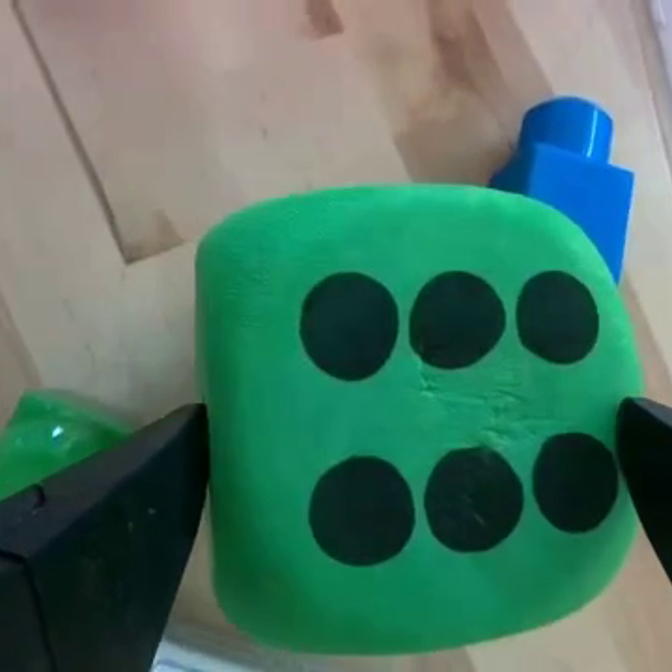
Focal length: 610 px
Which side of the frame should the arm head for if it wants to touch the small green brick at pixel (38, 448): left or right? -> Left.
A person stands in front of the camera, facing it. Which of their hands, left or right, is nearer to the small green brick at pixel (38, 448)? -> Right.
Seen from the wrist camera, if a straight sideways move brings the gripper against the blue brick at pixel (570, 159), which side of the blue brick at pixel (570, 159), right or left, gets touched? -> Left.
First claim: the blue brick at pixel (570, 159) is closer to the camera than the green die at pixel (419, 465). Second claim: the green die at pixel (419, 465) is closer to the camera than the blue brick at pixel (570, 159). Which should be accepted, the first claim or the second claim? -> The second claim.
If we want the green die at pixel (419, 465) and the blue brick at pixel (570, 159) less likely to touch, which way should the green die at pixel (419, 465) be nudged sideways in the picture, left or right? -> Left.
